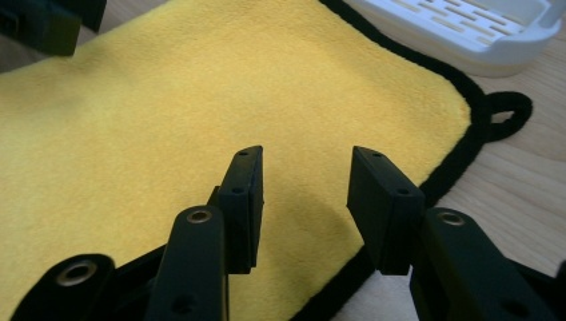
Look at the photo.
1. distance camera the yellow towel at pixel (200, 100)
Around 16 centimeters
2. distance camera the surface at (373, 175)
Around 8 centimeters
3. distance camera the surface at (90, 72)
Around 17 centimeters
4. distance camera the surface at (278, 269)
Around 11 centimeters
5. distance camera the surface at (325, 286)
Around 11 centimeters
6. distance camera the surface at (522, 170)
Around 14 centimeters
